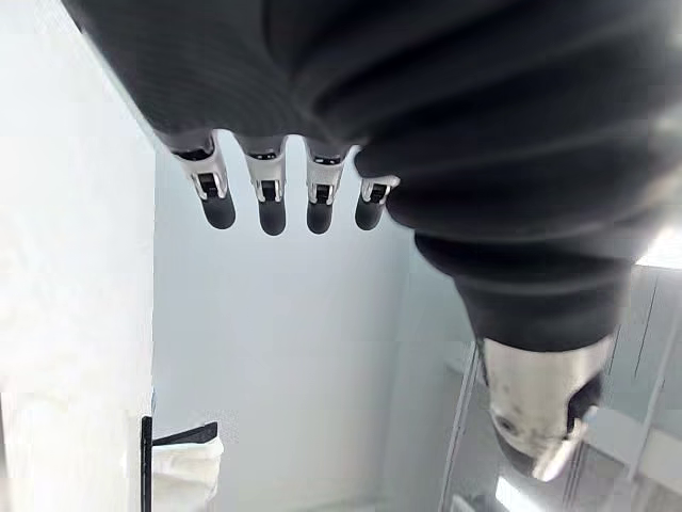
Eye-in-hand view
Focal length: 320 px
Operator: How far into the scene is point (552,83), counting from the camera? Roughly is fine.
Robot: about 4 centimetres
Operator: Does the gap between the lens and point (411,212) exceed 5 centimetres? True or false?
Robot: true
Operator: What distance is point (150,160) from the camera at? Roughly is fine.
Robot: about 70 centimetres
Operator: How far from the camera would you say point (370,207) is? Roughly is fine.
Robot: about 18 centimetres
